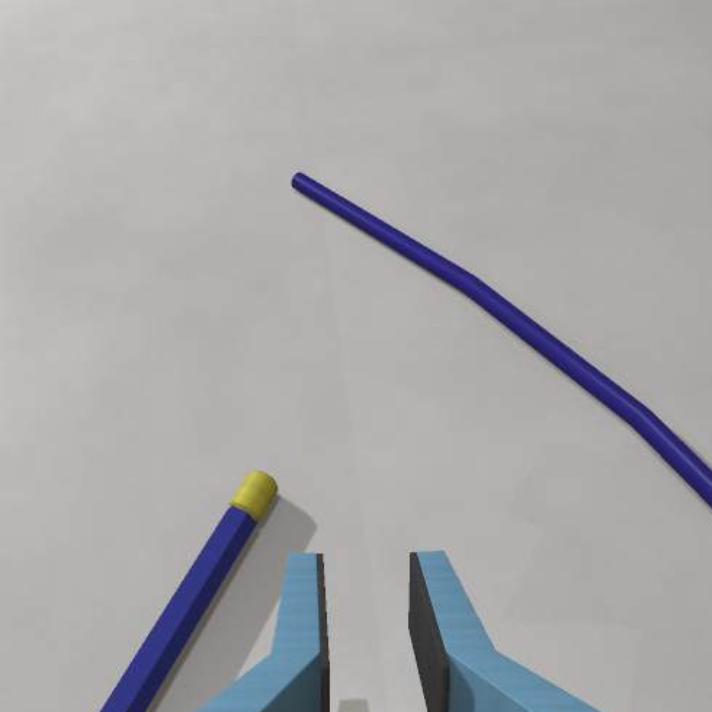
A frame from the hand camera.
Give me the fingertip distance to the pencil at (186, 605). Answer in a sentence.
The pencil at (186, 605) sits 0.065 metres from the gripper's fingertips.
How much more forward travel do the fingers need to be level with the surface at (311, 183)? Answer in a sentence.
The approach-axis offset between the TCP and the surface at (311, 183) is 0.174 metres.
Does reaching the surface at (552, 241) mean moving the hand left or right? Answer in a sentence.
To bring the tool in line with the surface at (552, 241), nudge it right.
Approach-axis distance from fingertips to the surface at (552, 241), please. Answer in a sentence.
For the fingertips to be even with the surface at (552, 241), the arm must advance 0.147 metres.
